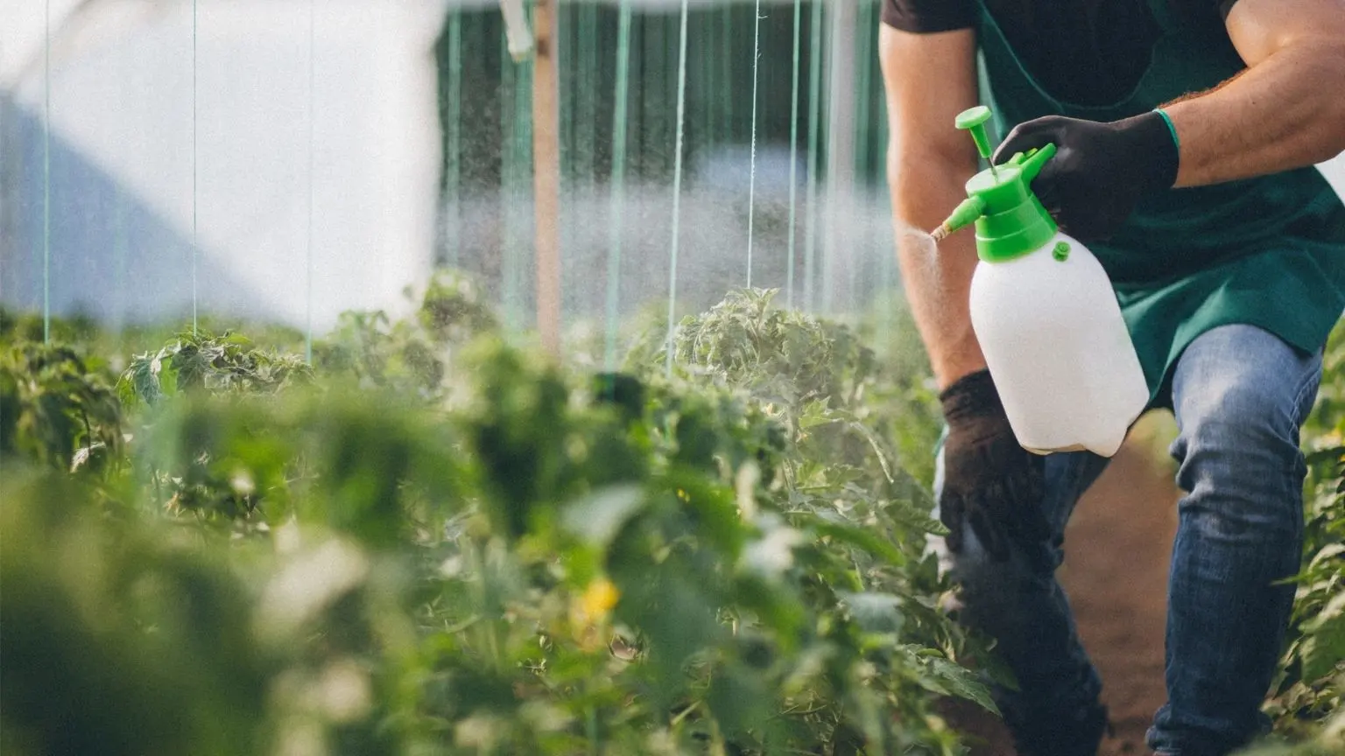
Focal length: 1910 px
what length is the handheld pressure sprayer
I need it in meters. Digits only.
0.30
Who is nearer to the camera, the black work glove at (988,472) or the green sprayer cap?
green sprayer cap
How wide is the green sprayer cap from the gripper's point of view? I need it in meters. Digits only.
0.09
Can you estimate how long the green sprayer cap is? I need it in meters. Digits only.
0.13
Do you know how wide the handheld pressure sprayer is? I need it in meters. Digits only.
0.12
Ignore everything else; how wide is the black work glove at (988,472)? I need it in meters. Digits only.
0.10
